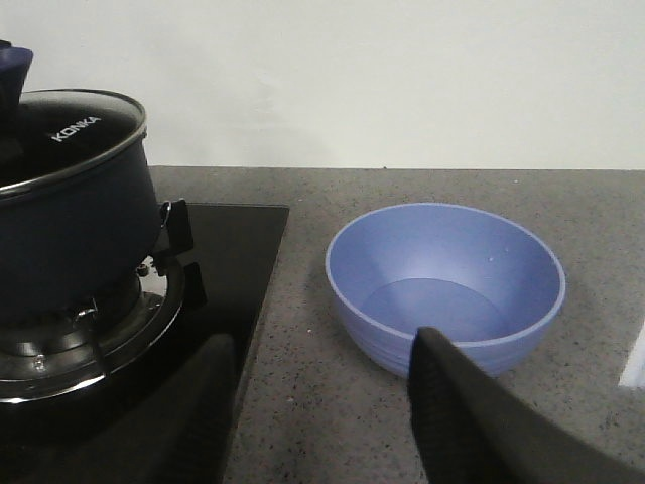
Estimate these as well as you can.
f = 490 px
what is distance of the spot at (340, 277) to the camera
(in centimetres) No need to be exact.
Around 34 centimetres.
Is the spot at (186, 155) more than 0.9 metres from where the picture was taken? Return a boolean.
False
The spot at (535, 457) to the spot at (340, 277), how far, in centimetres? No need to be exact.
Around 28 centimetres.
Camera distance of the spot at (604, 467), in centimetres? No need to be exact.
Around 6 centimetres.
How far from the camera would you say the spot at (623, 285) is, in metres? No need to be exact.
Around 0.41 metres.
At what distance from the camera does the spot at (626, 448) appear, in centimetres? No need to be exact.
Around 29 centimetres.
